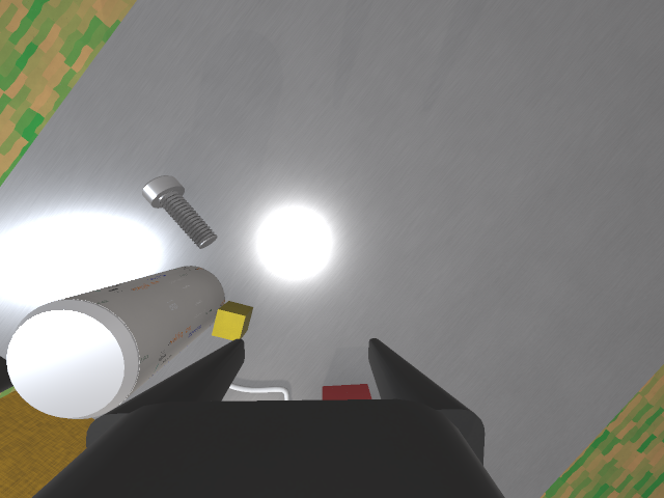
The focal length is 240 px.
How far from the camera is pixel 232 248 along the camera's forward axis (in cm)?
24.3

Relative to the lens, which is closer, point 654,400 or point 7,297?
point 7,297

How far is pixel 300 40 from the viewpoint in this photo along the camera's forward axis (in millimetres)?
228

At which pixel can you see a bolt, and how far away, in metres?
(178,209), 0.215 metres

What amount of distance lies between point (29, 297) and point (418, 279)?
39.1cm

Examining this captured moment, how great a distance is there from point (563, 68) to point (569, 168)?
9.7 cm

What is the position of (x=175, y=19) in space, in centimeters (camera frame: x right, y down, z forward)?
(-14.4, -21.2, 22.3)

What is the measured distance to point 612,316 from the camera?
263mm

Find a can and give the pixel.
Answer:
(109,340)

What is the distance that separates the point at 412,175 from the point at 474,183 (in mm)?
64

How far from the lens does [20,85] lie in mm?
795

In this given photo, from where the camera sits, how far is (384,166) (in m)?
0.241

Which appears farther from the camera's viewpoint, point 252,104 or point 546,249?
point 546,249

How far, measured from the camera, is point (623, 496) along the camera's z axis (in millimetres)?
1005

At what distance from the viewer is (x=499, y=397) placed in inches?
10.49

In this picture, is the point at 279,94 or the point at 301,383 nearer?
the point at 279,94

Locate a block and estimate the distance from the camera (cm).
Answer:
[232,321], 22.3 cm

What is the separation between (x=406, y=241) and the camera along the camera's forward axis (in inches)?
9.76

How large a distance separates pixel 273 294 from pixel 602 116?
0.378 m

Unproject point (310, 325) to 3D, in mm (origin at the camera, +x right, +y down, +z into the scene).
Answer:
(-22, 79, 252)
